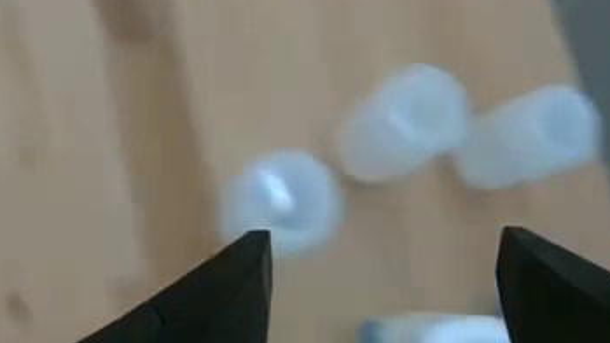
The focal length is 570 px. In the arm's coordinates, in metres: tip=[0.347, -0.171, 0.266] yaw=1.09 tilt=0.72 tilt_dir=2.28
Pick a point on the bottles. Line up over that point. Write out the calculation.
Bottles: at (404, 126)
Spot straight below the gripper: (210, 309)
Offset right in the picture ≈ 0.034 m
Offset up in the picture ≈ 0.051 m
Picture right, in the arm's axes = (cos(yaw), sin(yaw)) = (cos(1.09), sin(1.09)) = (0.462, 0.887)
Picture up, in the arm's axes = (-sin(yaw), cos(yaw)) = (-0.887, 0.462)
Move = offset right × picture right + offset up × picture up = 0.034 × (0.462, 0.887) + 0.051 × (-0.887, 0.462) = (-0.030, 0.054) m
Goal = tip + move = (0.347, -0.171) + (-0.030, 0.054) = (0.317, -0.117) m
Distance to move = √((-0.030)² + 0.054²) = 0.062 m
Already lined up (within 0.02 m)? 0.062 ≥ 0.02, so no
